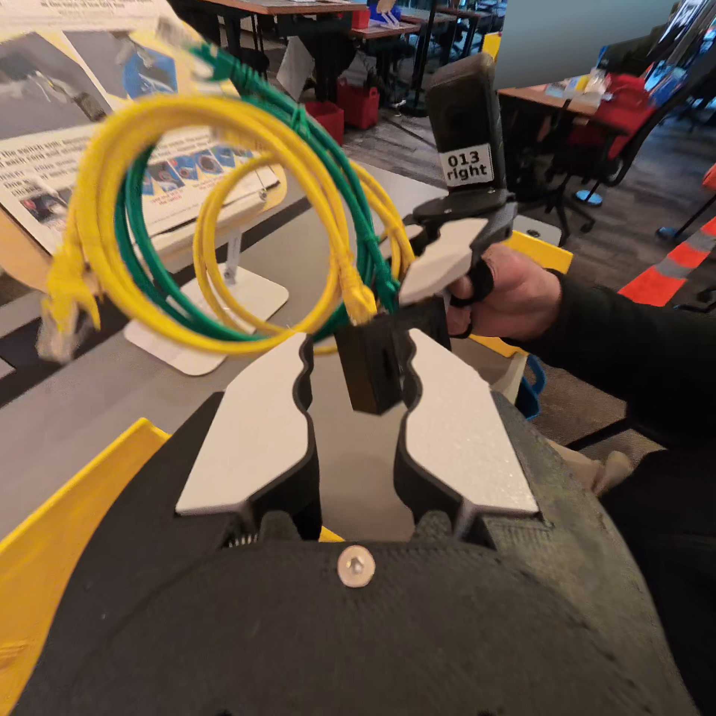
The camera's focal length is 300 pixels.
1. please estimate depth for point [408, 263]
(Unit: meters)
0.198 m
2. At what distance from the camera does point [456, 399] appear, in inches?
3.5 in
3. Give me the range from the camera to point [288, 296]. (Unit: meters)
0.543 m
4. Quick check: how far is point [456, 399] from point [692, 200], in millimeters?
4436 mm
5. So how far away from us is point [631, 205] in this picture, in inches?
105.1 in
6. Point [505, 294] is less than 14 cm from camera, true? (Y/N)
N
